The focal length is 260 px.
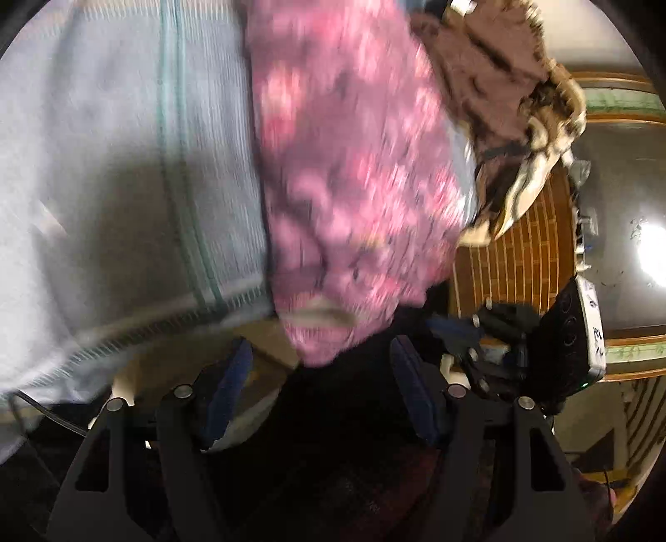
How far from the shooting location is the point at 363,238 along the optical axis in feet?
0.42

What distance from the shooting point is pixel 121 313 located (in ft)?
0.30

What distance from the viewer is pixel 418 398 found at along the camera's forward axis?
0.08m

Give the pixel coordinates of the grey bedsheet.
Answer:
(104, 166)

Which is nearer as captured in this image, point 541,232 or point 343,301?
point 343,301

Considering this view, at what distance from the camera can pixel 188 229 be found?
111mm

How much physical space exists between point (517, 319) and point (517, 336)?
0.063 ft

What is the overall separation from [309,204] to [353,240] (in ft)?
0.09

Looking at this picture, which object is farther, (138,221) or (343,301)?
(343,301)

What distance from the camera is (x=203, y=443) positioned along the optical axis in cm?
6.0

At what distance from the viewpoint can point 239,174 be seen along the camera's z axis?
12.3 centimetres

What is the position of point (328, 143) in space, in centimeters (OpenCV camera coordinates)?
(0.2, -6.0, 10.8)

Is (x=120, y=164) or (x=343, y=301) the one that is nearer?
(x=120, y=164)

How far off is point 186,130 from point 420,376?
0.485 feet

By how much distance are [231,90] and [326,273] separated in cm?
11.3

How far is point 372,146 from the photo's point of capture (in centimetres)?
11.7

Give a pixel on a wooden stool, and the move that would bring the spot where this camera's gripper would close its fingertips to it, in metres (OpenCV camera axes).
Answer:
(512,259), offset (0.999, -0.113, 0.957)

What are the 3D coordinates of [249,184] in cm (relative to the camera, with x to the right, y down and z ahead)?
(-4.0, -4.8, 12.8)

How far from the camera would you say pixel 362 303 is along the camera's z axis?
0.472 feet
